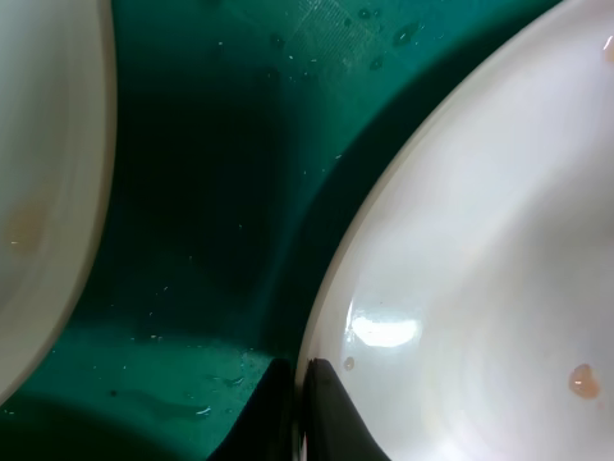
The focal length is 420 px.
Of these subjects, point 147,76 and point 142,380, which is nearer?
point 147,76

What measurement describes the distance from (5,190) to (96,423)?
62mm

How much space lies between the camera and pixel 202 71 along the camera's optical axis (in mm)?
81

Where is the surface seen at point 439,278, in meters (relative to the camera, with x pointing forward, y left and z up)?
(0.100, -0.032, -0.011)

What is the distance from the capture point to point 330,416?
0.067 m

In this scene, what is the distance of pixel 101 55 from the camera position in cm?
7.7

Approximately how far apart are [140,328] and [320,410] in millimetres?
51

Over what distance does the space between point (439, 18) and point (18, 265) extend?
0.100 m

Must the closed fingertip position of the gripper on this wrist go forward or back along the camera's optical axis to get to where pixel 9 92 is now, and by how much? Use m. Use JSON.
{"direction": "back", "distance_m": 0.022}

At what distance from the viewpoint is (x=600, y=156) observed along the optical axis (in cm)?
9.6

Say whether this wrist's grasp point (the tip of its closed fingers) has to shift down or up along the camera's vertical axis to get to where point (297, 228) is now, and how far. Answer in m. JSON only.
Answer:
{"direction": "up", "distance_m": 0.034}

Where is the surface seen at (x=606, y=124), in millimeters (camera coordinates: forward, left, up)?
(94, -67, 24)

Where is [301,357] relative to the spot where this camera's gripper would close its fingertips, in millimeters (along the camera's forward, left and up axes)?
(5, -1, 3)

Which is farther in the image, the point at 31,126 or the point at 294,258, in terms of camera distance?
the point at 294,258

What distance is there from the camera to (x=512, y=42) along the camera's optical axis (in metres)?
0.085

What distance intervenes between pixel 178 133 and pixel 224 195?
16mm

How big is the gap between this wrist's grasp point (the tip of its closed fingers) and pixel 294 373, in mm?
9

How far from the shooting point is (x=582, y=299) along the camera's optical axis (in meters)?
0.111

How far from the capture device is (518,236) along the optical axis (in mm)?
101

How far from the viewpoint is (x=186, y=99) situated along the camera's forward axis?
0.082 metres

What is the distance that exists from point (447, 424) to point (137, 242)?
0.096m

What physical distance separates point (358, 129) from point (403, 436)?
83 millimetres

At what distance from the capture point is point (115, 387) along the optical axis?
10.1cm

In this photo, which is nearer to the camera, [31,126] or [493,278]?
[31,126]

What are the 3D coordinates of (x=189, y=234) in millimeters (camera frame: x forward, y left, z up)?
(91, 26, -1)
